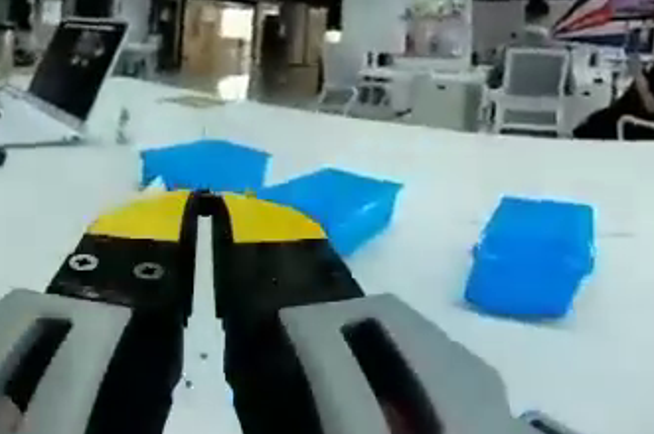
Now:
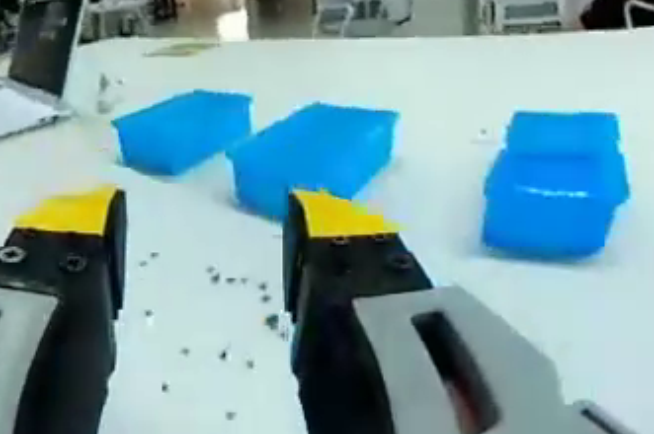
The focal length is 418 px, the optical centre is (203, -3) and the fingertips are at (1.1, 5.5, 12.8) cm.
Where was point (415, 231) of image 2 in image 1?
[405, 284]
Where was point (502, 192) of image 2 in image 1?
[485, 259]
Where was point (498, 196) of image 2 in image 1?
[482, 262]
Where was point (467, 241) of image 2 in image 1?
[450, 296]
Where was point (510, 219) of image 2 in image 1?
[490, 282]
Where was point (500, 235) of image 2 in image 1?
[481, 295]
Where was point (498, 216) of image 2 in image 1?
[481, 278]
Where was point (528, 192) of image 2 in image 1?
[507, 260]
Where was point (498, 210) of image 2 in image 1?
[481, 273]
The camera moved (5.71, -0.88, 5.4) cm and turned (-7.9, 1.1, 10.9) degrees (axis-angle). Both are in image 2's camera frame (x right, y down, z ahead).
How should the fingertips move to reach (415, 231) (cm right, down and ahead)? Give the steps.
Match in image 1: (405, 284)
Lens distortion: too large to triangulate
Estimated depth: about 26.8 cm
Right of the camera: about 17.2 cm
Down from the camera: about 19.1 cm
Offset = (right, down, depth) - fingertips = (17.2, 19.1, 26.8) - (1.1, 5.5, 12.8) = (16.1, 13.6, 14.0) cm
If I closed now, would that point be between the fingertips? no
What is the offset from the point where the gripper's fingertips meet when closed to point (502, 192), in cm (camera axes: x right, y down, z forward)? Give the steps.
Match in image 1: (485, 259)
Lens distortion: too large to triangulate
Estimated depth: about 21.5 cm
Right of the camera: about 21.1 cm
Down from the camera: about 13.8 cm
Offset = (right, down, depth) - fingertips = (21.1, 13.8, 21.5) - (1.1, 5.5, 12.8) = (20.0, 8.3, 8.7) cm
If I closed now, would that point be between the fingertips? no
